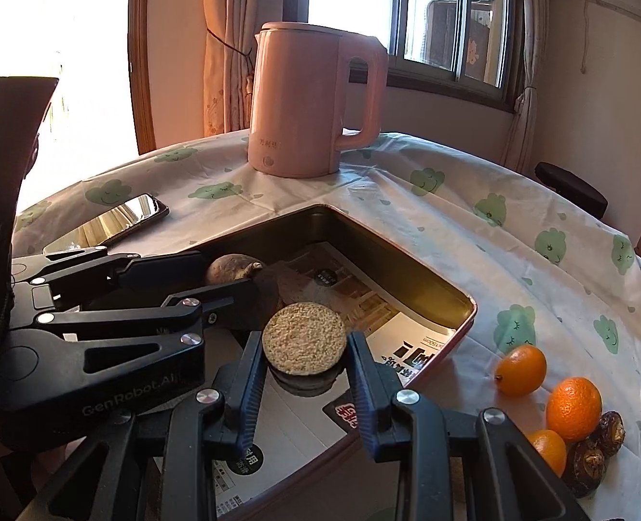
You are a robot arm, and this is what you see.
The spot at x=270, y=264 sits 0.24m from the camera.
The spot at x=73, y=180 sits 0.79m from the camera.
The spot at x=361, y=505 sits 0.11m from the camera.
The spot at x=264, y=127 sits 0.37m from the camera.
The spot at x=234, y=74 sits 0.78m from the camera.
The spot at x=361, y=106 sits 1.18m from the camera.
